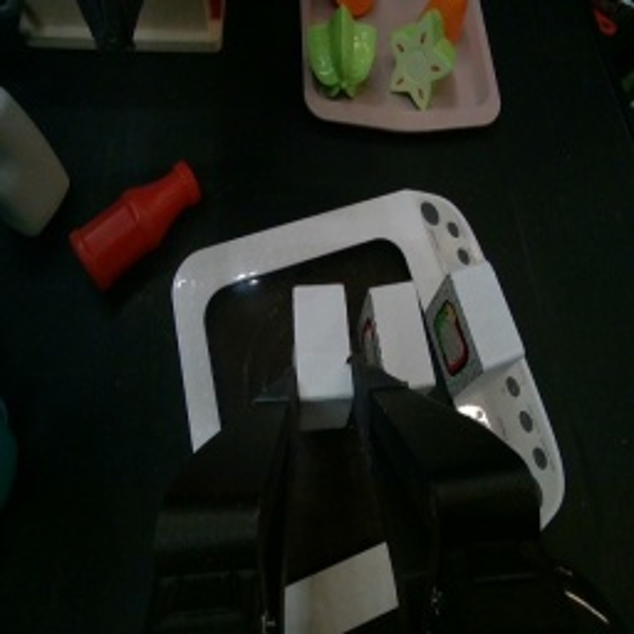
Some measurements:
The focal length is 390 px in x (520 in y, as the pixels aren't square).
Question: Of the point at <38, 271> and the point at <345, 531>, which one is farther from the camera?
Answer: The point at <38, 271>.

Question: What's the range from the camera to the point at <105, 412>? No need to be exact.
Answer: 17 cm.

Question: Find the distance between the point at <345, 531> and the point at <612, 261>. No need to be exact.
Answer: 19 cm.

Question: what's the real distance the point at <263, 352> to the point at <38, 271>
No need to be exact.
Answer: 12 cm.

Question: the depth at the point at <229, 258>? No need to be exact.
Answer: 19 cm.

